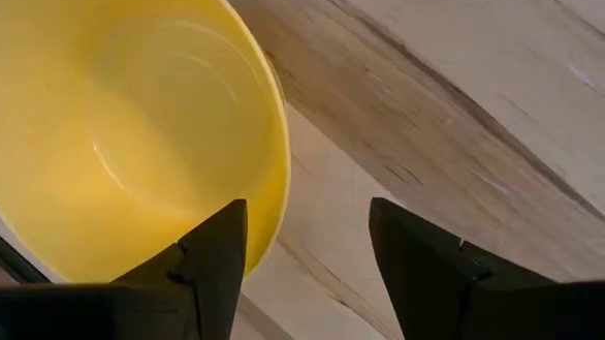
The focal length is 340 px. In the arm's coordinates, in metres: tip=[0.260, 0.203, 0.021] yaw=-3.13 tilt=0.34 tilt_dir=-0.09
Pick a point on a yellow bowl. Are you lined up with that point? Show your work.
Yellow bowl: at (120, 109)
Where the gripper would land: (331, 176)
Offset right in the picture ≈ -0.096 m
Offset up in the picture ≈ 0.024 m
Picture right, in the arm's axes = (cos(yaw), sin(yaw)) = (cos(-3.13), sin(-3.13)) = (-1.000, -0.012)
Picture up, in the arm's axes = (-sin(yaw), cos(yaw)) = (0.012, -1.000)
Move = offset right × picture right + offset up × picture up = -0.096 × (-1.000, -0.012) + 0.024 × (0.012, -1.000) = (0.096, -0.023) m
Target = tip + move = (0.260, 0.203) + (0.096, -0.023) = (0.356, 0.180) m
Length of the move = √(0.096² + (-0.023)²) = 0.099 m
Lined up (within 0.02 m)? 0.099 ≥ 0.02, so no
